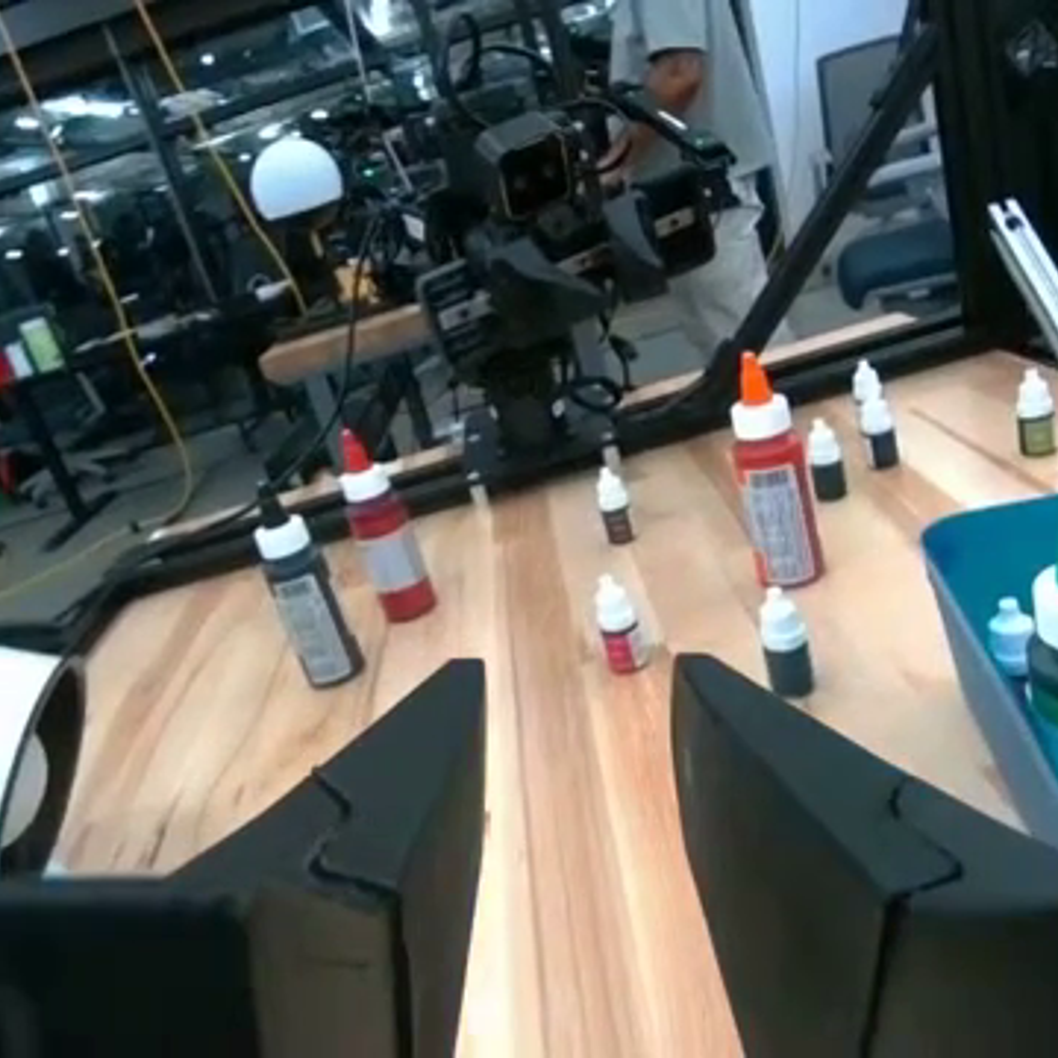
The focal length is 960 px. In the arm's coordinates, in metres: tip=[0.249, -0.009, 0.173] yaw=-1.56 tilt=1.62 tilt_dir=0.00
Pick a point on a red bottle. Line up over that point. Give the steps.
Red bottle: at (768, 445)
Where the gripper would land: below the image
Gap right in the image ≈ 0.102 m
Gap up in the image ≈ 0.356 m
Image right, in the arm's axes = (cos(yaw), sin(yaw)) = (cos(-1.56), sin(-1.56)) = (0.011, -1.000)
Image up, in the arm's axes = (-sin(yaw), cos(yaw)) = (1.000, 0.011)
Move = gap right × image right + gap up × image up = 0.102 × (0.011, -1.000) + 0.356 × (1.000, 0.011) = (0.357, -0.098) m
Target = tip + move = (0.249, -0.009) + (0.357, -0.098) = (0.606, -0.107) m
Length of the move = √(0.357² + (-0.098)²) = 0.370 m
Lined up before the move (within 0.02 m)? 0.370 ≥ 0.02, so no
